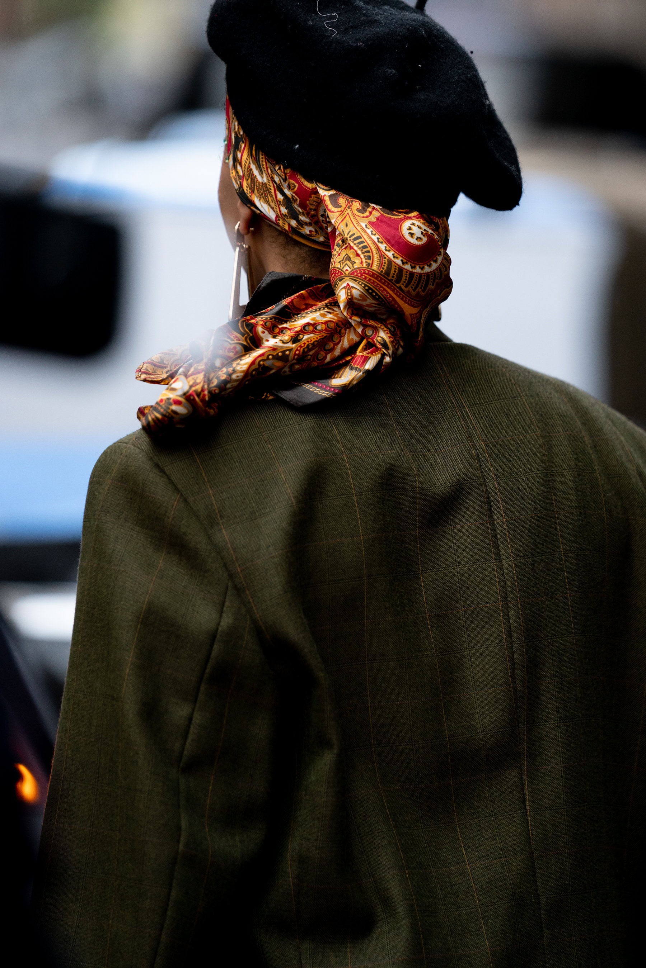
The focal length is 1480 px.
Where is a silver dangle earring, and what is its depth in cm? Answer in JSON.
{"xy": [236, 274], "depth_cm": 115.7}
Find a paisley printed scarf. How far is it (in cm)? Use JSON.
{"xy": [317, 316], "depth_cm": 107.6}
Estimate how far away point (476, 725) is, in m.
1.074
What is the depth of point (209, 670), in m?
1.030
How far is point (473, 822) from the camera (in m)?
1.069
